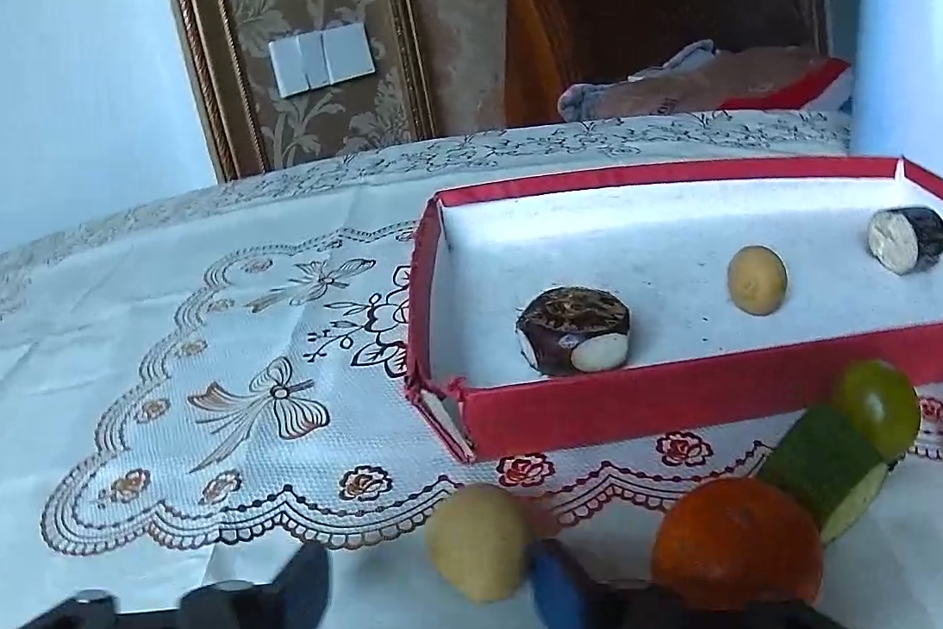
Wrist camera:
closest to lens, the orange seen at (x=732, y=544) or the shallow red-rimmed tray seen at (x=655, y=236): orange
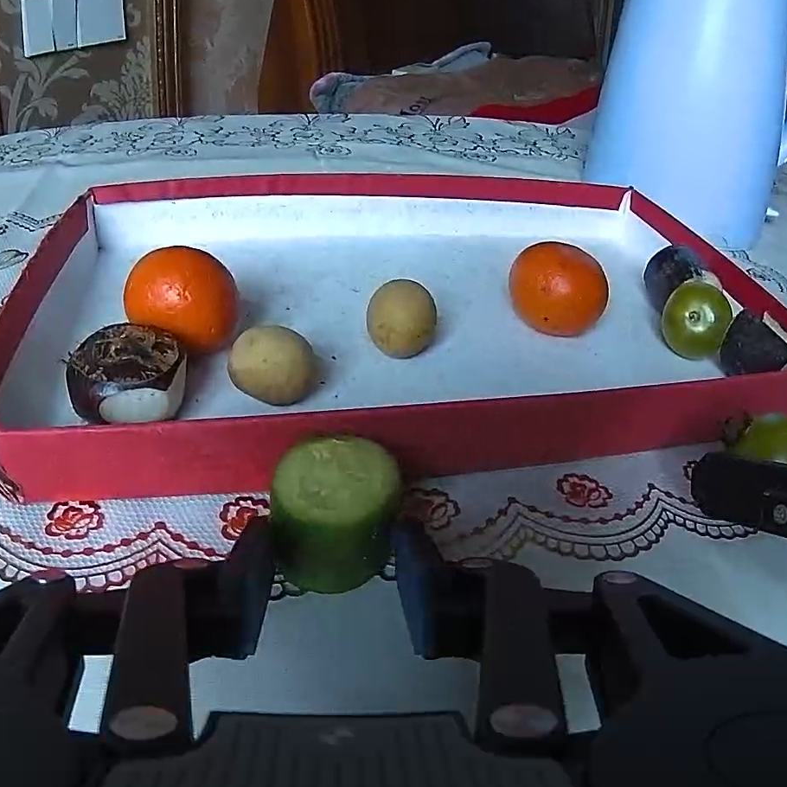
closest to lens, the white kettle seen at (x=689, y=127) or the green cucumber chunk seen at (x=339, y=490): green cucumber chunk
